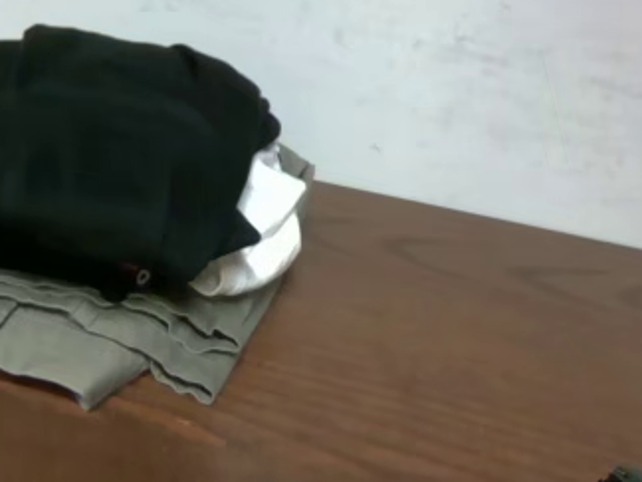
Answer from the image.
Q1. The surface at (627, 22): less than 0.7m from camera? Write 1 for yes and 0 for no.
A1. 1

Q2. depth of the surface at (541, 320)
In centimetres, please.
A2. 47.7cm

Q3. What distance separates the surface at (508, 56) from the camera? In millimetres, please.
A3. 553mm

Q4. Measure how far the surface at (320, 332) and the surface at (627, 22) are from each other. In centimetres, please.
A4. 36.3cm

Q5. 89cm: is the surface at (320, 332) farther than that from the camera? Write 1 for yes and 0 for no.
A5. 0

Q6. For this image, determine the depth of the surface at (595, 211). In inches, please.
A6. 24.0in

